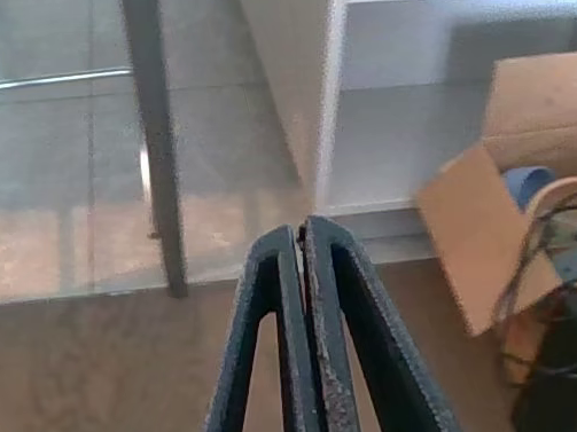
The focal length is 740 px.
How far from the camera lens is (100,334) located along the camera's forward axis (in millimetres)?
1076

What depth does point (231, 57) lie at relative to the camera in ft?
5.617

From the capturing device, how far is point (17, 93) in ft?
5.158

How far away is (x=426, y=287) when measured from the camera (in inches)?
45.96

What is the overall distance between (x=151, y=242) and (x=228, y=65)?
600 millimetres

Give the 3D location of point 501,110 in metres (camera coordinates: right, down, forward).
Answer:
(0.296, -0.145, 1.062)

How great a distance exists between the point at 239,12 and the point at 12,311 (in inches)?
41.80

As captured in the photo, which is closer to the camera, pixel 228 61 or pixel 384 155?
pixel 384 155

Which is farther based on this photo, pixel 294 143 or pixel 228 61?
pixel 228 61

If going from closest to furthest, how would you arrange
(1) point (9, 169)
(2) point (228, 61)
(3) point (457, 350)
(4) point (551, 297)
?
(4) point (551, 297), (3) point (457, 350), (1) point (9, 169), (2) point (228, 61)

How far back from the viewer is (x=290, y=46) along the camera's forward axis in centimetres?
121.4

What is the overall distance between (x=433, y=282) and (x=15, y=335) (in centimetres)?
64.8

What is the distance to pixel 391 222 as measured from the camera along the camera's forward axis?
4.028 ft

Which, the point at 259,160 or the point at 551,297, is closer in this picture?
the point at 551,297

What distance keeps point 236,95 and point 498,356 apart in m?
0.804

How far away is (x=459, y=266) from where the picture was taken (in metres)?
0.979

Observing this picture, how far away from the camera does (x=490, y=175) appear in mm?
1032

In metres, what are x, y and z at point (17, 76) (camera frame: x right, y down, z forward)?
(-0.601, -0.307, 1.626)

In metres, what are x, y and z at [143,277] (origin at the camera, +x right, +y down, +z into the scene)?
(-0.233, 0.101, 1.167)

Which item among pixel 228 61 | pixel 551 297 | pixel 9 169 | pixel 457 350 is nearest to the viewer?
pixel 551 297

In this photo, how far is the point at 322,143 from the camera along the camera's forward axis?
3.452ft

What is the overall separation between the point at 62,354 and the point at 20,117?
647 millimetres

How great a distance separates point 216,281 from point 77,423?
31.9 centimetres
